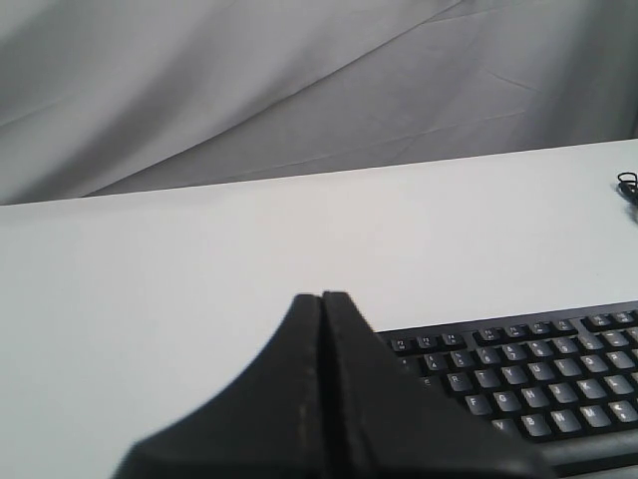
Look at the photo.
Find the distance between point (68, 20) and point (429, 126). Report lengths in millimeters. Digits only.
692
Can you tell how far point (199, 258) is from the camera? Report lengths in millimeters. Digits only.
501
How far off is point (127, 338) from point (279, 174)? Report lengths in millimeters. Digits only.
654
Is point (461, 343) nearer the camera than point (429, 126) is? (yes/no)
Yes
